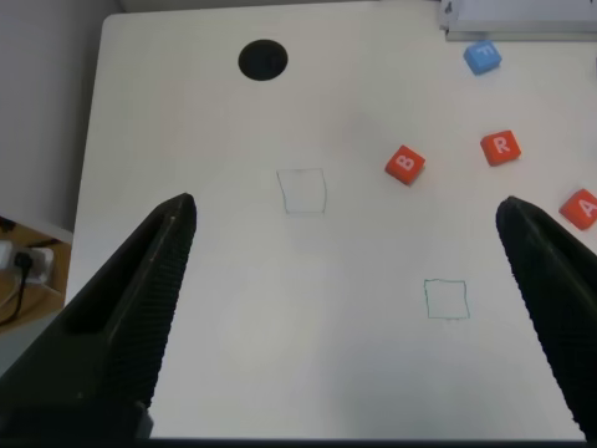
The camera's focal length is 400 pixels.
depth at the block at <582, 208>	38.9 centimetres
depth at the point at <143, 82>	47.7 centimetres
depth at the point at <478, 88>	45.1 centimetres
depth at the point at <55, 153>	44.3 centimetres
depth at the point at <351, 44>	47.7 centimetres
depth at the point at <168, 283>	10.3 centimetres
